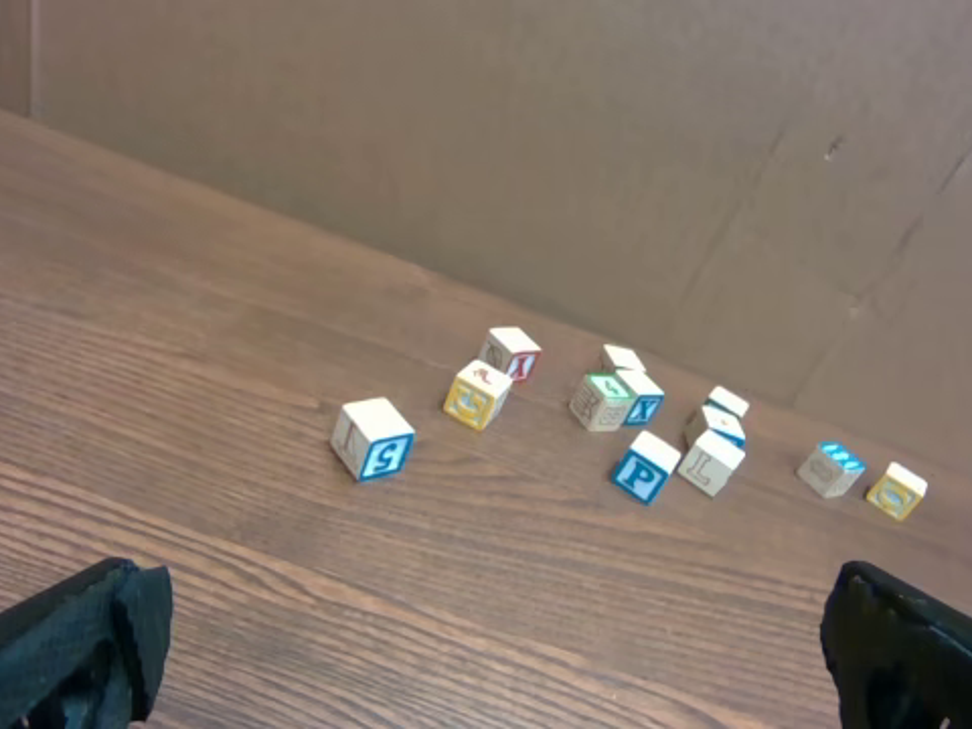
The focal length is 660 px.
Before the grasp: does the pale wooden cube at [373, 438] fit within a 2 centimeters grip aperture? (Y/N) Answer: N
